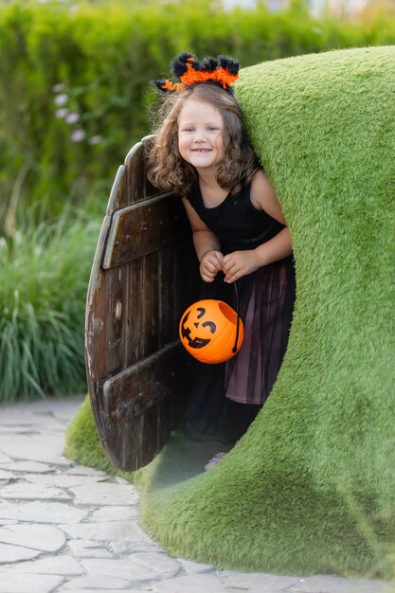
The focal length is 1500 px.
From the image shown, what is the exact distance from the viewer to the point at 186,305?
19.8 ft

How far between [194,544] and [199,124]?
146 cm

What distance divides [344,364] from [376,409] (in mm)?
179

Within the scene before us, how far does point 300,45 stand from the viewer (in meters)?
10.3

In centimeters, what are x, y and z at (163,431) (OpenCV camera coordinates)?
(-13, 53, 587)

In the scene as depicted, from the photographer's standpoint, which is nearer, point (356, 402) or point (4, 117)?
point (356, 402)

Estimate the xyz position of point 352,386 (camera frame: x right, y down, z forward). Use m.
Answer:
(0.48, 0.28, 4.64)

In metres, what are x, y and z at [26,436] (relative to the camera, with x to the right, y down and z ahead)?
(-0.81, 0.66, 7.11)

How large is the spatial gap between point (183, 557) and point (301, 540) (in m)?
0.41

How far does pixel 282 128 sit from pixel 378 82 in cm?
35

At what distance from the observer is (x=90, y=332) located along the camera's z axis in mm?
5046

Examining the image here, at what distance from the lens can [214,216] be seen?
5.49 metres

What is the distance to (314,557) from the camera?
15.1 ft

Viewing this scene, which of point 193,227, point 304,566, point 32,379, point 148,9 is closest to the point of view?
point 304,566

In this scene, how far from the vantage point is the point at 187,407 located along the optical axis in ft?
19.6

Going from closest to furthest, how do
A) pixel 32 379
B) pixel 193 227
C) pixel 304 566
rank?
pixel 304 566, pixel 193 227, pixel 32 379

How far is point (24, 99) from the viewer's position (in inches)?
428

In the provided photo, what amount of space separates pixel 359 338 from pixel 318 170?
1.85ft

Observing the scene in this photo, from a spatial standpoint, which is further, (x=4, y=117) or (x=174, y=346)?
(x=4, y=117)

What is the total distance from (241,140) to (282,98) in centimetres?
22

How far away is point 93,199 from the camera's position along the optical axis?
1019cm

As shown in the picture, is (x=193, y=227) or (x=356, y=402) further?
(x=193, y=227)

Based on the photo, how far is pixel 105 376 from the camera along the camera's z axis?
5.20 m
